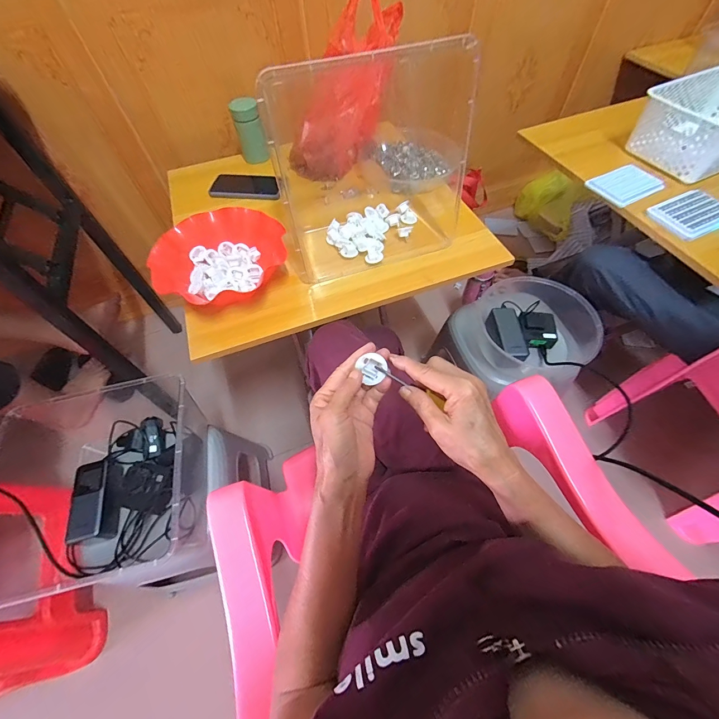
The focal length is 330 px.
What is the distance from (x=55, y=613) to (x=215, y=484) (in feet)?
1.606

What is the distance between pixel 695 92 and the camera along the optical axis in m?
0.845

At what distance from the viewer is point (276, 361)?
3.410 feet

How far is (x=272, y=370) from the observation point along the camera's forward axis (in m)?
1.048

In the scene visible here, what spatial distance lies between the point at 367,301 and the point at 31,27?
2.777 feet

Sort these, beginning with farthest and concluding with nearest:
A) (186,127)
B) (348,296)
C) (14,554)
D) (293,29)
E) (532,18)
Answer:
(532,18)
(186,127)
(293,29)
(14,554)
(348,296)

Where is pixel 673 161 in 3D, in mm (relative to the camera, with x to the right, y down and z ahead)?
(692, -438, 734)

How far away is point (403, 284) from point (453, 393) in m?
0.357

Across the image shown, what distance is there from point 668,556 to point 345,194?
0.796m

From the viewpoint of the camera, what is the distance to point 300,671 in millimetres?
281

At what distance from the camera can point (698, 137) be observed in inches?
26.51

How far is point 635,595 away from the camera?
0.220 metres

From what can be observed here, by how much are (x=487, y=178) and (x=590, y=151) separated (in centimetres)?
61.7

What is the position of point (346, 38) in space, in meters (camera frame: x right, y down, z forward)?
(-0.027, -0.660, 0.684)

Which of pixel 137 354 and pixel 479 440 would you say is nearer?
pixel 479 440

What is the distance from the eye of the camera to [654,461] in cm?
105.9

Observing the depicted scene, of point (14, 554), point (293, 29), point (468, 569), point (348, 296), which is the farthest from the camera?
point (293, 29)

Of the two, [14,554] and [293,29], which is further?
[293,29]

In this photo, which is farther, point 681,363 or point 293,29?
point 293,29

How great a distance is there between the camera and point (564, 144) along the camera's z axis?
0.952 metres

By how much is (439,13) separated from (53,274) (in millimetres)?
1096

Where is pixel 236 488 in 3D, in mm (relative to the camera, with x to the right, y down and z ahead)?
(-161, 169, 434)

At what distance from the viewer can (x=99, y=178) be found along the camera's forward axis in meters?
0.887
